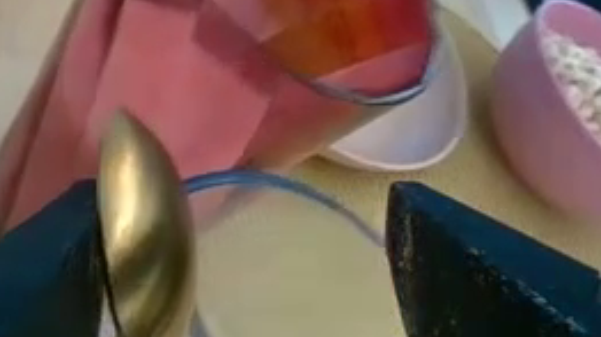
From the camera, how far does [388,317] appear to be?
0.379 m

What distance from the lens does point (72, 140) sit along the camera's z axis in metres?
0.204

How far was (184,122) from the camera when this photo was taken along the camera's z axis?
0.179 meters

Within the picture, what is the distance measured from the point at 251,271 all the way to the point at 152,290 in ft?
0.773

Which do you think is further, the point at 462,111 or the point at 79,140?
the point at 462,111

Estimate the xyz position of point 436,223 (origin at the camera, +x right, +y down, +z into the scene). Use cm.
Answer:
(1.6, 0.6, 9.5)

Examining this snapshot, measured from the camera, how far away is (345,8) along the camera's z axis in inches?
8.89

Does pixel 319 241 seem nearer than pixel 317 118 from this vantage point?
No

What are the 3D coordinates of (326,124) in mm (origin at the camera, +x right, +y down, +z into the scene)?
(5, -10, 176)

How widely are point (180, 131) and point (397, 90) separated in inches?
2.12

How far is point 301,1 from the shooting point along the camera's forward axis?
0.231m

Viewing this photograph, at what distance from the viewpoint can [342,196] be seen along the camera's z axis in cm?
40.0

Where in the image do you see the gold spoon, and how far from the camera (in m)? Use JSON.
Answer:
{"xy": [141, 269], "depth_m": 0.101}

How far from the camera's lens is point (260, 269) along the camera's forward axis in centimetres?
34.0

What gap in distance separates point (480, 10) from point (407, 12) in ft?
1.404

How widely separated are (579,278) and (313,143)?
10.7 centimetres

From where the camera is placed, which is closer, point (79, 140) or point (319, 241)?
point (79, 140)

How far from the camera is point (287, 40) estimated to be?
0.776ft
